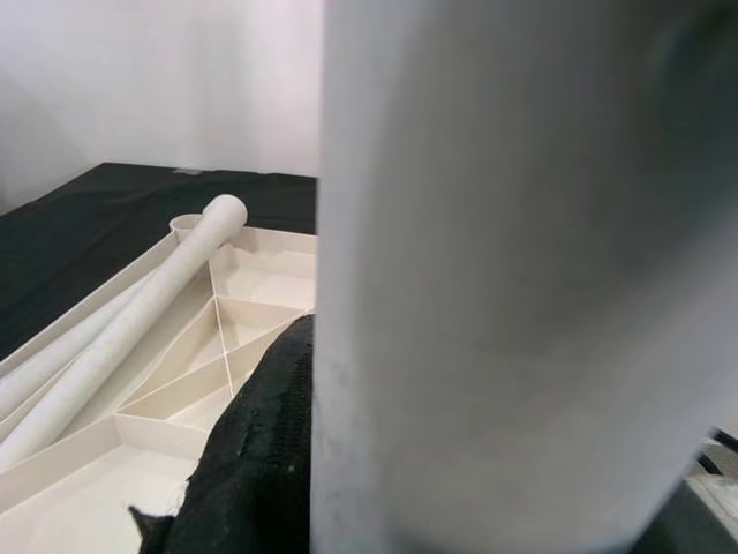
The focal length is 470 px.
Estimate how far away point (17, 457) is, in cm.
31.9
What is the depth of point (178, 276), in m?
0.47
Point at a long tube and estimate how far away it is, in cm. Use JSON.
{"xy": [224, 216], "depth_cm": 54.9}
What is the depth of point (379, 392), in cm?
6.0
